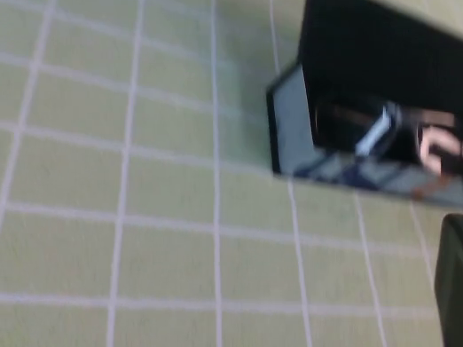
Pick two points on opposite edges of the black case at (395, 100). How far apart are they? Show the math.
True size ≈ 11.8 cm
Edge pixels: (378, 190), (412, 17)
Apparent size = sqrt((412 - 378)^2 + (190 - 17)^2) = 176 px
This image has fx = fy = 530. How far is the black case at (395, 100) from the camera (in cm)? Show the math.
Distance from the camera = focal length * true size / apparent size = 530 * 11.8 / 176 = 35.5 cm
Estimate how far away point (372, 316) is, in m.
0.278
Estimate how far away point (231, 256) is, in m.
0.259
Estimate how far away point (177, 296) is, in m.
0.239
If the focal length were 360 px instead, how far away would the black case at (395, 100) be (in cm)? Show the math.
Distance from the camera = focal length * true size / apparent size = 360 * 11.8 / 176 = 24.1 cm
